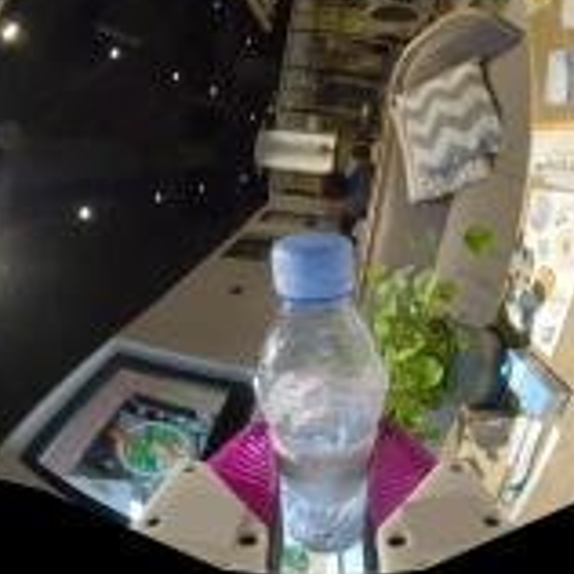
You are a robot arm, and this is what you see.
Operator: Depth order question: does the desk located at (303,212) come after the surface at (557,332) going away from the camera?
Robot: yes
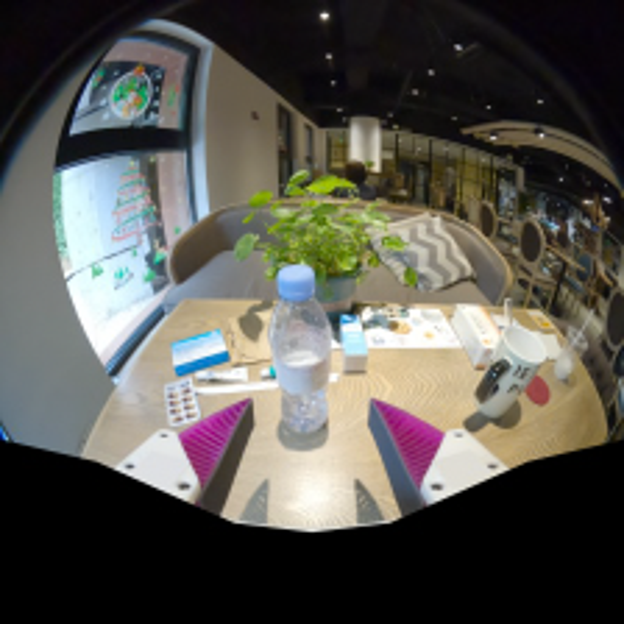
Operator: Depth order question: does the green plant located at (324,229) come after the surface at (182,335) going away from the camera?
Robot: no
